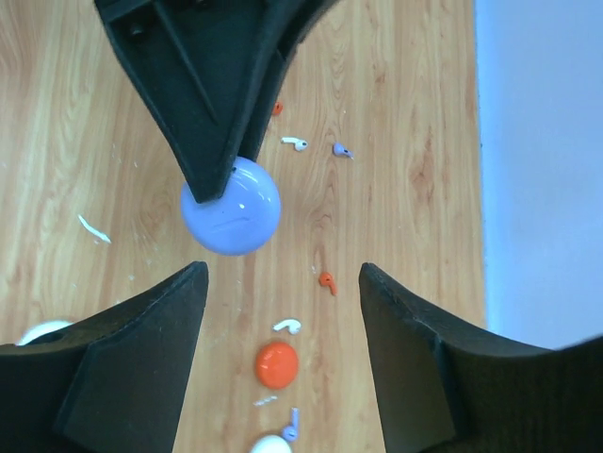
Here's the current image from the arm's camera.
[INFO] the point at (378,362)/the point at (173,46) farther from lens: point at (173,46)
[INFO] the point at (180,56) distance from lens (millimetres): 142
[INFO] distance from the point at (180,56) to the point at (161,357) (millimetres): 111
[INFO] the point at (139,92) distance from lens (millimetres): 147
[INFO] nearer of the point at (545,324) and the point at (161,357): point at (161,357)
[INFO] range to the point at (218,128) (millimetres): 155
